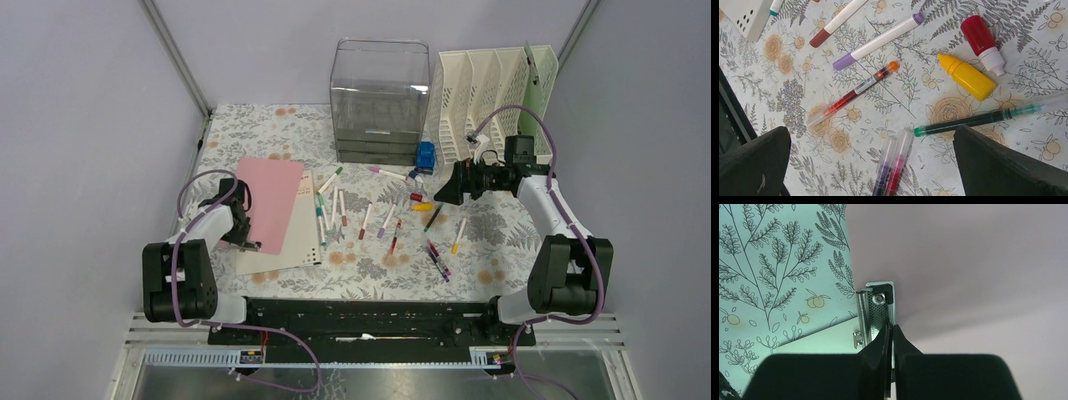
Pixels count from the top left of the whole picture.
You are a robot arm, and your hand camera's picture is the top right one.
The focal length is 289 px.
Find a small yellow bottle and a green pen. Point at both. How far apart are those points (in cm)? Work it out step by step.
Small yellow bottle: pixel (966, 76), depth ~ 26.0 cm
Green pen: pixel (981, 119), depth ~ 26.1 cm
Difference across the image ~ 4.1 cm
Depth difference = 26.1 - 26.0 = 0.1 cm
Distance = sqrt(difference across the image**2 + depth difference**2) = sqrt(4.1**2 + 0.1**2) = 4.1 cm
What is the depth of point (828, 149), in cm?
36.2
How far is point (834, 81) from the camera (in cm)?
36.6
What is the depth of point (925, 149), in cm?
29.4
